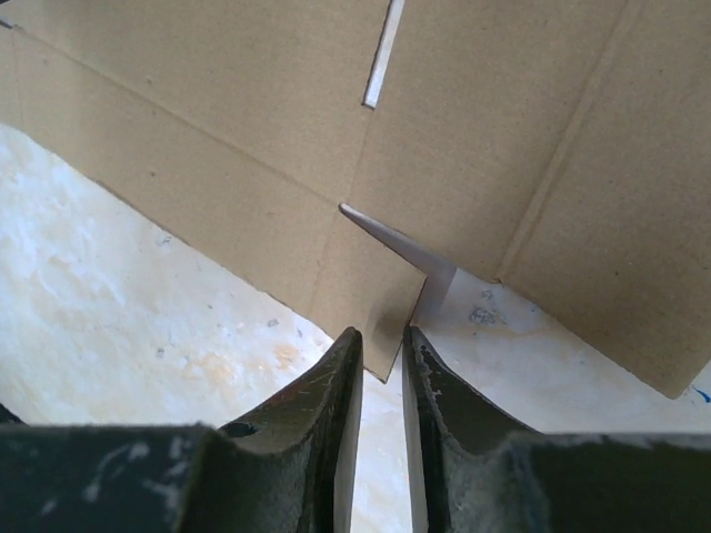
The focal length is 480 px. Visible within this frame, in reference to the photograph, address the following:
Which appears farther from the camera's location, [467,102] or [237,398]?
[237,398]

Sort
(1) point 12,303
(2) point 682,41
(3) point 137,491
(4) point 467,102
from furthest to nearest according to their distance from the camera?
(1) point 12,303 → (4) point 467,102 → (2) point 682,41 → (3) point 137,491

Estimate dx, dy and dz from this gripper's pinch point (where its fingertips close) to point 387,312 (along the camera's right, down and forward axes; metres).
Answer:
(0.002, -0.007, 0.007)

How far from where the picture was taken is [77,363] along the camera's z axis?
0.299 meters

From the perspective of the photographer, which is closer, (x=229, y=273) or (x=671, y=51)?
(x=671, y=51)

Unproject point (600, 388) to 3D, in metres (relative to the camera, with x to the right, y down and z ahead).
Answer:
(0.067, 0.034, 0.126)

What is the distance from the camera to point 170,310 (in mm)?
226

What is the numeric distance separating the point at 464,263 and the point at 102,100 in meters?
0.160

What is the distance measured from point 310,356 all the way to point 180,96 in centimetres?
10.5

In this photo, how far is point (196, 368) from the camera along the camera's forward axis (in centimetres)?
23.1

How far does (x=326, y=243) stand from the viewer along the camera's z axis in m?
0.160

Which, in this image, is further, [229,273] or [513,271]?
[229,273]

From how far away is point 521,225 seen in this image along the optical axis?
0.122 meters

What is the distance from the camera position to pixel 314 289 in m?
0.171

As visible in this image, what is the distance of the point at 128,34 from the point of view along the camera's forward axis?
178 mm

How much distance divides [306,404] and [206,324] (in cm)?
14.0

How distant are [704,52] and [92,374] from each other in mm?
321

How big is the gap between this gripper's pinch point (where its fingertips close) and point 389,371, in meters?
0.022

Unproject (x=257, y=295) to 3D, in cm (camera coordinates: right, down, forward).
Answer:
(-3.8, 1.1, 19.0)

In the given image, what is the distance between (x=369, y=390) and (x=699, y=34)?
139 millimetres

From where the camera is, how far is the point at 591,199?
0.110 metres

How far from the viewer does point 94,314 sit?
0.266m

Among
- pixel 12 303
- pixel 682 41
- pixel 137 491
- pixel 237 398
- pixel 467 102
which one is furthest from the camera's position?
pixel 12 303

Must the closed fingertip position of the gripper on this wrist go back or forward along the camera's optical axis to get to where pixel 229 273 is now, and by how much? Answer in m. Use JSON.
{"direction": "forward", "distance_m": 0.046}

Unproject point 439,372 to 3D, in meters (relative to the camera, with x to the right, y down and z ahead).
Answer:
(0.018, 0.023, 0.102)

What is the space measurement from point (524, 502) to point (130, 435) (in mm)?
28

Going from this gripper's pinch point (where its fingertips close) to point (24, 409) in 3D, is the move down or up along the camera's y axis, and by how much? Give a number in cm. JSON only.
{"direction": "down", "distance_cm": 8.5}
